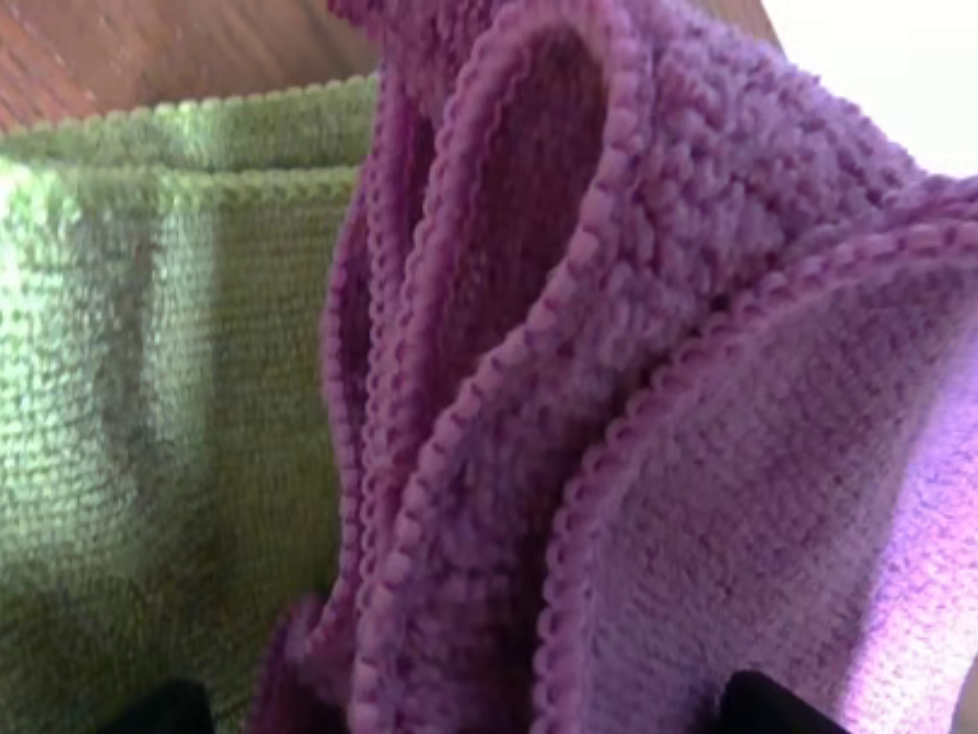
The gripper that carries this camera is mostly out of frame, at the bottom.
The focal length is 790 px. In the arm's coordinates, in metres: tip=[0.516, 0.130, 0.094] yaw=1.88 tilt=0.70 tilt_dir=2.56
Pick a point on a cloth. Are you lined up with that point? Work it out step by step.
Cloth: at (27, 508)
Where the gripper would land if lowered vertically: (442, 714)
Offset right in the picture ~ -0.043 m
Offset up in the picture ~ 0.024 m
Picture right, in the arm's axes = (cos(yaw), sin(yaw)) = (cos(1.88), sin(1.88)) = (-0.304, 0.953)
Picture up, in the arm's axes = (-sin(yaw), cos(yaw)) = (-0.953, -0.304)
Move = offset right * picture right + offset up * picture up = -0.043 * (-0.304, 0.953) + 0.024 * (-0.953, -0.304) = (-0.010, -0.048) m
Goal = tip + move = (0.516, 0.130) + (-0.010, -0.048) = (0.506, 0.082) m
Length of the move = sqrt((-0.010)**2 + (-0.048)**2) = 0.049 m
Lined up (within 0.02 m)? 0.049 >= 0.02, so no
